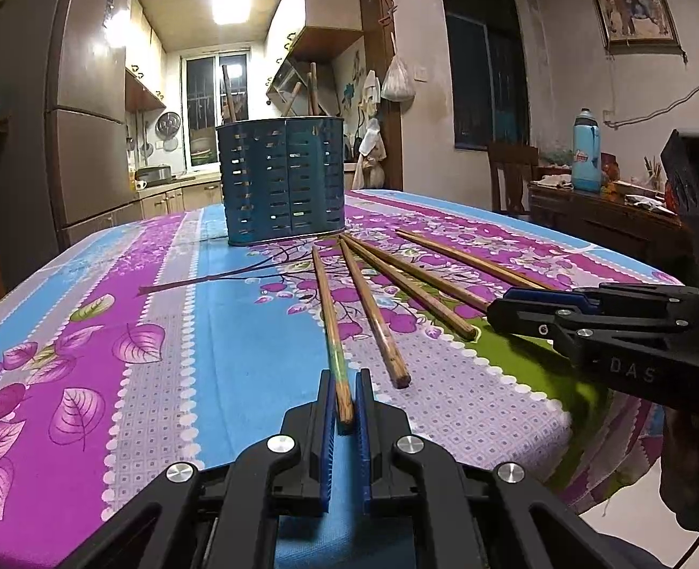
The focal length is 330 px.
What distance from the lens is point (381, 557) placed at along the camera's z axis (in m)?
0.070

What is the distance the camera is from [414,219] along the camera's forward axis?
0.458 metres

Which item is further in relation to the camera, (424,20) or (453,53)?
(453,53)

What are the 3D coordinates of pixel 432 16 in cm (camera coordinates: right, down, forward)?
(48.0, -153.0, 138.4)

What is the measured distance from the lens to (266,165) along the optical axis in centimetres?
33.4

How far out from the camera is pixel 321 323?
18.7 centimetres

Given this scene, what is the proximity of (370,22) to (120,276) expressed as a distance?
6.265 ft

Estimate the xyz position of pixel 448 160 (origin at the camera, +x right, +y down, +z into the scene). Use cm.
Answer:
(55.8, -70.1, 171.5)

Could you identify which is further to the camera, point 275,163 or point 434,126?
point 434,126

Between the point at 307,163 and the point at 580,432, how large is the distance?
34.6 cm

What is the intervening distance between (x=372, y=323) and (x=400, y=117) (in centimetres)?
162.5

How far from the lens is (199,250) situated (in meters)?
0.351

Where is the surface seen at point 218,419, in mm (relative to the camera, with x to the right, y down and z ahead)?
(-51, 53, 115)

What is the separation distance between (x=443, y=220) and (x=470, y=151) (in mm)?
1589

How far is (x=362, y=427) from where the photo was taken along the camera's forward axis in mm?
89

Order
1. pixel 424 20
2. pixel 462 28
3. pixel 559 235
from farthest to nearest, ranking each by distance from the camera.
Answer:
pixel 462 28 → pixel 424 20 → pixel 559 235

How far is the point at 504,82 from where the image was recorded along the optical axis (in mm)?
1798

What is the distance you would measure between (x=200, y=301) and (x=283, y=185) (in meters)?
0.179

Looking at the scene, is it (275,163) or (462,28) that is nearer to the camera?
(275,163)

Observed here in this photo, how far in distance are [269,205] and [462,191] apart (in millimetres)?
1715

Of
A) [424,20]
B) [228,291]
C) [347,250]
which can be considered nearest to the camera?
[228,291]

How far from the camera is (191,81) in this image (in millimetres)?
2837

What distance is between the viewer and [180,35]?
2209 mm
